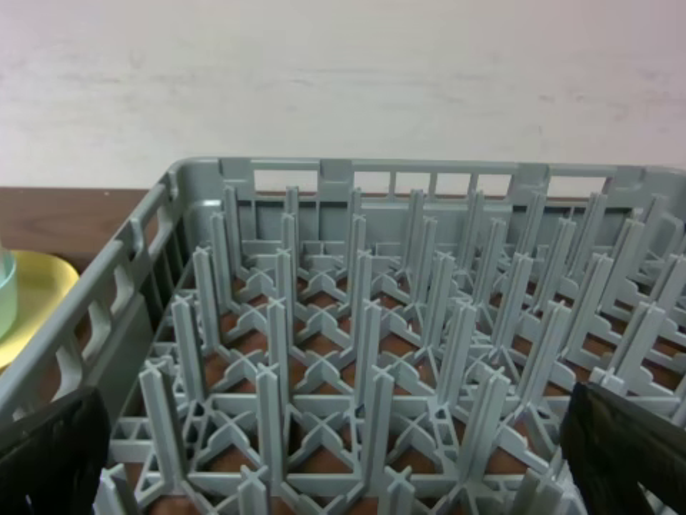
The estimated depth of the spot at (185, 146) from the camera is 57.1 cm.
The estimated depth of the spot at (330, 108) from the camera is 55.4 cm.
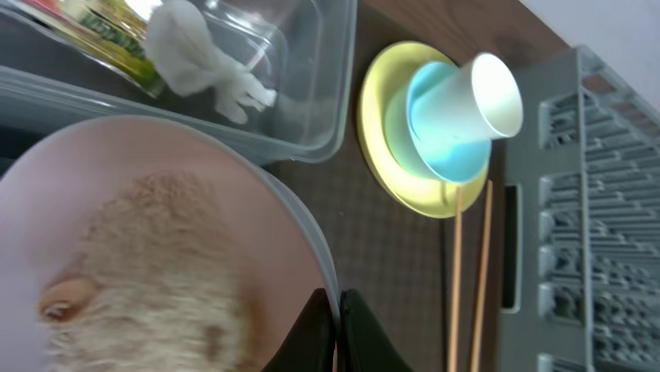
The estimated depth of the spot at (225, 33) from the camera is 26.0 cm.
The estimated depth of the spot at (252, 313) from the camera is 12.7 cm.
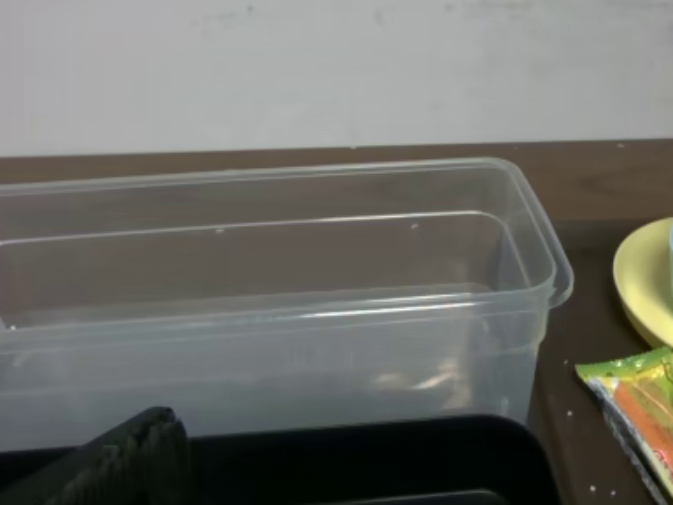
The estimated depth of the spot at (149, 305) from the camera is 38.8 cm.
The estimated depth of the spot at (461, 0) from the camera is 51.5 cm.
